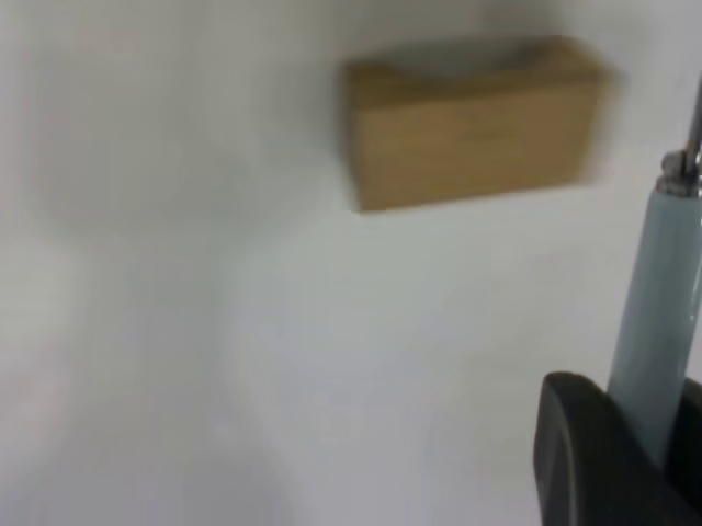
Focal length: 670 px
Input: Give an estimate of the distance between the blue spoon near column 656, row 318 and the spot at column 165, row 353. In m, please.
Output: Close to 0.181 m.
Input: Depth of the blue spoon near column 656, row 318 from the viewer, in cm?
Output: It's 10.9 cm away.
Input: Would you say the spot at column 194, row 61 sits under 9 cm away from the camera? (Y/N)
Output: N
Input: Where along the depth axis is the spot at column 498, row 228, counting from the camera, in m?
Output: About 0.235 m from the camera.
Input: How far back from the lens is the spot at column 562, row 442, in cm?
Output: 10.7 cm from the camera.
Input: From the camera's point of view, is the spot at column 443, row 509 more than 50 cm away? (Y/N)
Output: N
